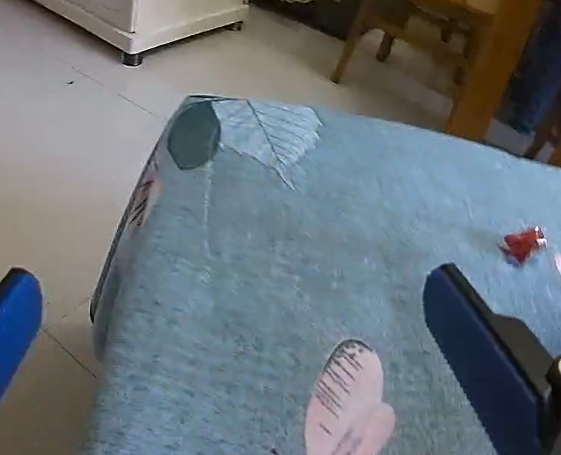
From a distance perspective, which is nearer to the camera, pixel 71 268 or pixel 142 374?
pixel 142 374

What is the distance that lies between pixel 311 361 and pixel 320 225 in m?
0.103

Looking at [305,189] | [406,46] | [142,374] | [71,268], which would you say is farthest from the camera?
[406,46]

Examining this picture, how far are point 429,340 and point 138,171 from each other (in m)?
0.878

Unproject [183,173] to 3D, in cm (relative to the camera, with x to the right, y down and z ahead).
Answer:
(-6.8, -3.7, 32.5)

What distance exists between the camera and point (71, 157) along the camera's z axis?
1.005m

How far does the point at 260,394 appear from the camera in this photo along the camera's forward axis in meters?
0.227

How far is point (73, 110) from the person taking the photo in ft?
3.695

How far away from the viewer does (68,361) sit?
0.677 m

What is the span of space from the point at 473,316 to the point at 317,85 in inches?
58.34

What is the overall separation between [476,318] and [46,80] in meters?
1.381

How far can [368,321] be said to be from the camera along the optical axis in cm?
27.4

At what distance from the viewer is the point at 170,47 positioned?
148.4 centimetres

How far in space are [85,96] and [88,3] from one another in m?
0.394

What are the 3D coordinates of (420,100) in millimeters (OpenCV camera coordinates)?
(508, -437, 1595)

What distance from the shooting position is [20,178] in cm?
91.7

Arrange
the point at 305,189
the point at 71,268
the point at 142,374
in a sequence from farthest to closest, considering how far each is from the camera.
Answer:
the point at 71,268
the point at 305,189
the point at 142,374

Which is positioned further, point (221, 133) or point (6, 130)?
point (6, 130)

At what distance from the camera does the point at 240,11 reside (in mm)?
1631

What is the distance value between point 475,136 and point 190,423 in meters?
1.150

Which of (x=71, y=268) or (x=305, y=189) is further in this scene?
(x=71, y=268)

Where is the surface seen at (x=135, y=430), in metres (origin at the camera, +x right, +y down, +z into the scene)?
(-0.062, 0.096, 0.196)

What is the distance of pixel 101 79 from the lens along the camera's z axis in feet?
4.125
